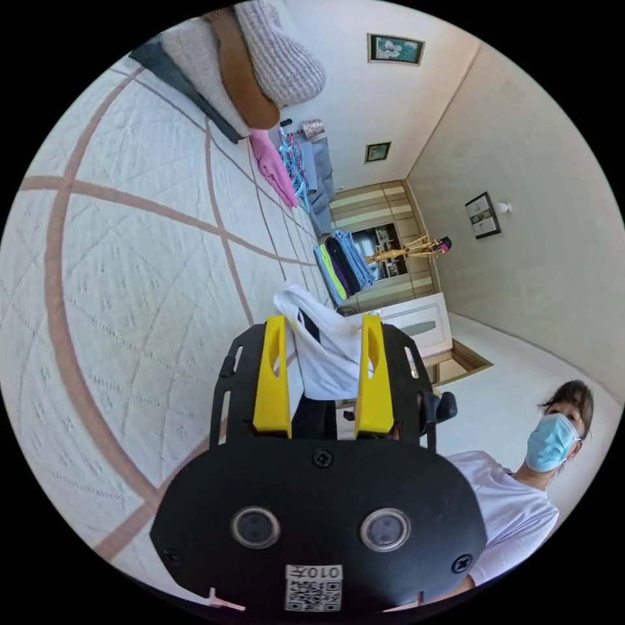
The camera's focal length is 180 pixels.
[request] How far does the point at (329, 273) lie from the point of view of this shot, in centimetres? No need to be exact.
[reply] 102 centimetres.
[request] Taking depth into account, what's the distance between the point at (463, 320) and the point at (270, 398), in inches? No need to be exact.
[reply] 156 inches.
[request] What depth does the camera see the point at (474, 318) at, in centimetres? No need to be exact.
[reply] 249 centimetres.
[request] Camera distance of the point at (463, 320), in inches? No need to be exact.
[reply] 110 inches.
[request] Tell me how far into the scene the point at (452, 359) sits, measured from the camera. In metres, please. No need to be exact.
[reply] 2.54 metres.
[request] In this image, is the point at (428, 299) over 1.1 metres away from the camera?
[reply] Yes.
